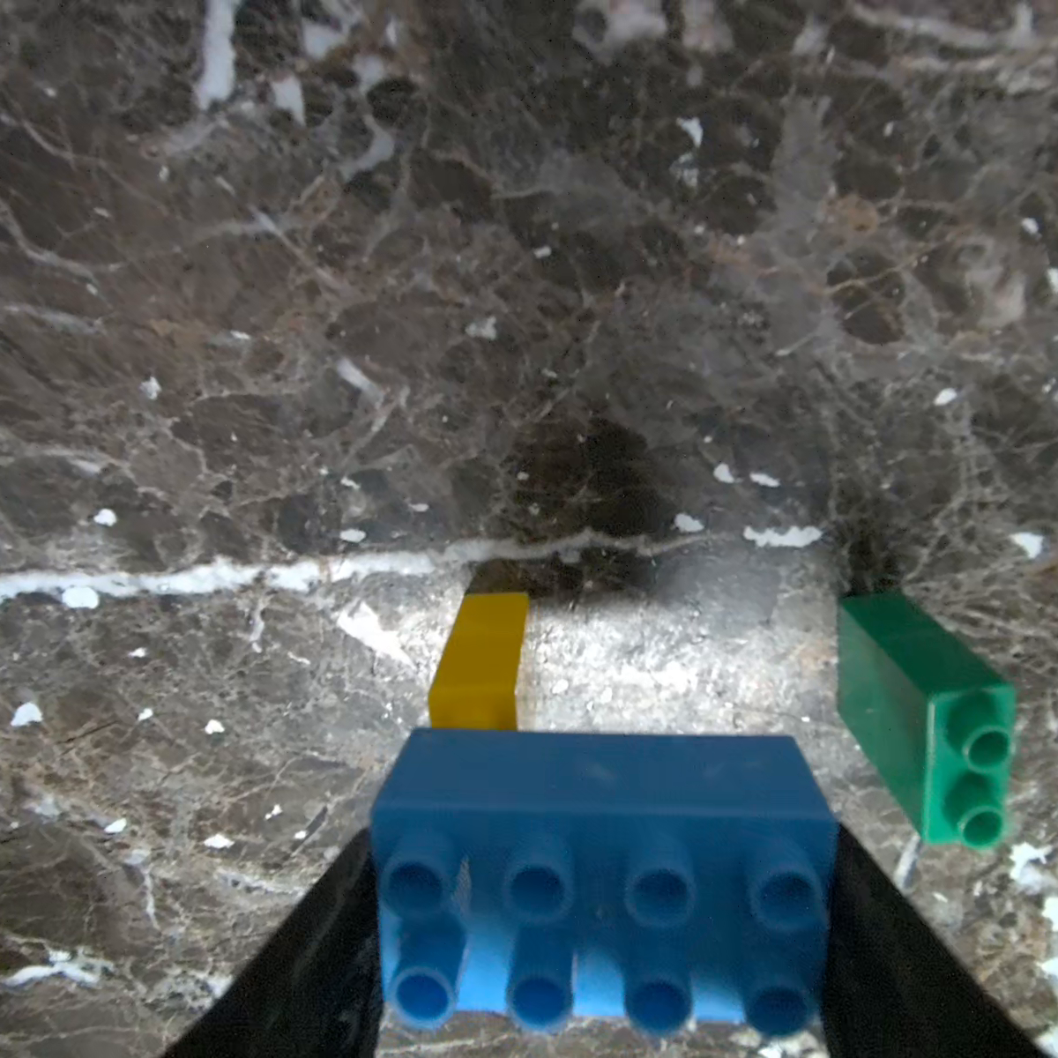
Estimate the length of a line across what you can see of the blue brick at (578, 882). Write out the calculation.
Real size ≈ 5.8 cm
Edge pixels: (379, 878), (829, 888)
Apparent size = √((829 - 379)² + (888 - 878)²) = 450 px
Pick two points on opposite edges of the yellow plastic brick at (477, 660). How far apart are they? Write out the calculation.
Real size ≈ 1.6 cm
Edge pixels: (441, 657), (519, 664)
Apparent size = √((519 - 441)² + (664 - 657)²) = 78 px
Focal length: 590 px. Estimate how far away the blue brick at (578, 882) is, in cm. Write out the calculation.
Depth = focal length · real size / apparent size = 590 · 5.8 / 450 = 7.6 cm
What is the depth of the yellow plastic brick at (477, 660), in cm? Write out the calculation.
Depth = focal length · real size / apparent size = 590 · 1.6 / 78 = 12.1 cm
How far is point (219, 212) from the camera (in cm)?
11.7
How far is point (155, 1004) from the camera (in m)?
0.174
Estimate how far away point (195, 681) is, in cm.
14.5
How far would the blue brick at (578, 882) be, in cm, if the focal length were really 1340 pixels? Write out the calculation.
Depth = focal length · real size / apparent size = 1340 · 5.8 / 450 = 17.3 cm
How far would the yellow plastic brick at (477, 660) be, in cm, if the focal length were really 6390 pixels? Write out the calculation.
Depth = focal length · real size / apparent size = 6390 · 1.6 / 78 = 131.1 cm
